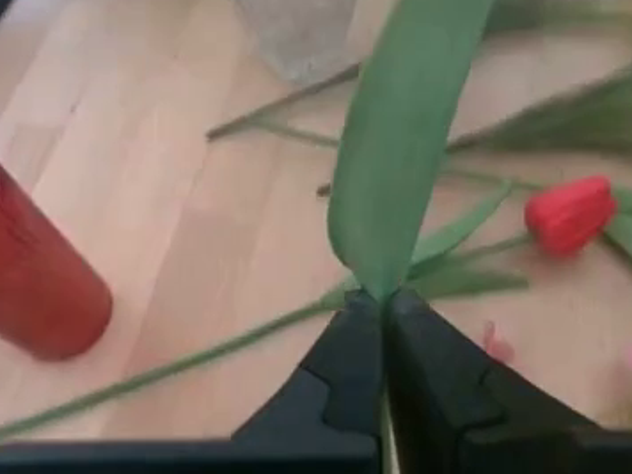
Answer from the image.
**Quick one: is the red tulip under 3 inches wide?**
Yep

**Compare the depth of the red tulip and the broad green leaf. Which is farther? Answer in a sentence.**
It's the red tulip.

